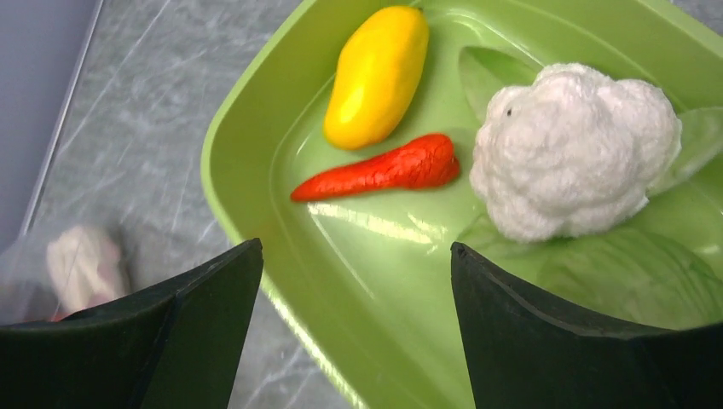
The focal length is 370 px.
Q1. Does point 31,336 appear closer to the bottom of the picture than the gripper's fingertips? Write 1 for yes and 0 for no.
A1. 1.

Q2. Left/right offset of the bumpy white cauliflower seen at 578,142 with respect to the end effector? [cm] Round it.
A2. It comes to 12 centimeters right.

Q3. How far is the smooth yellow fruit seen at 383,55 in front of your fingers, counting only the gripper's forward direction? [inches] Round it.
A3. The smooth yellow fruit seen at 383,55 is 7 inches ahead.

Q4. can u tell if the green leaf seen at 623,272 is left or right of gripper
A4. Right for the green leaf seen at 623,272.

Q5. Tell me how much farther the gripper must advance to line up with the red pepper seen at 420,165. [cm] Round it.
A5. Estimated 12 centimeters.

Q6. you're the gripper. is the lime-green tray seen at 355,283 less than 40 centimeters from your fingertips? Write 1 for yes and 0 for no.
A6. 1

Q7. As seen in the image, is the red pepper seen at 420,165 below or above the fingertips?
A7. The red pepper seen at 420,165 appears above the fingertips in the image.

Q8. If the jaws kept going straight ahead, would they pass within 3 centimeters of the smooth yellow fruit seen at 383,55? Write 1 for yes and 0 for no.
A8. 1

